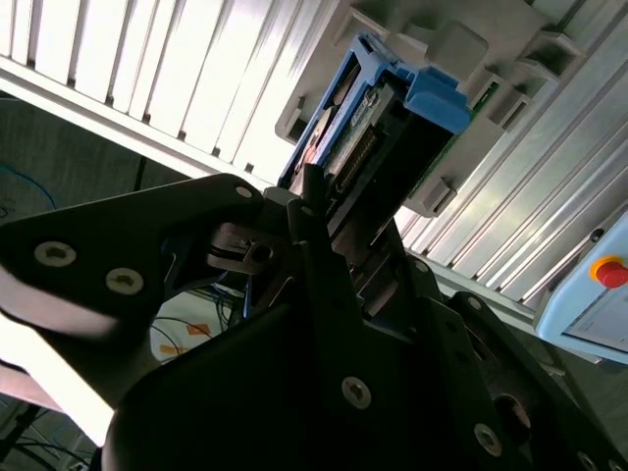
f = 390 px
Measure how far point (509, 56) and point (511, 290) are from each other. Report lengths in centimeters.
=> approximately 29.6 cm
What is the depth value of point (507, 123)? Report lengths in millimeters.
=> approximately 370 mm
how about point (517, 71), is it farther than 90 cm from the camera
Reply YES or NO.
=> NO
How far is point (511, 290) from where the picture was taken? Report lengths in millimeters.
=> approximately 510 mm
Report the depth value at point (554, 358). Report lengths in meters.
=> approximately 1.637 m
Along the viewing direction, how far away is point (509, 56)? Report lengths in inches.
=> approximately 14.1 in
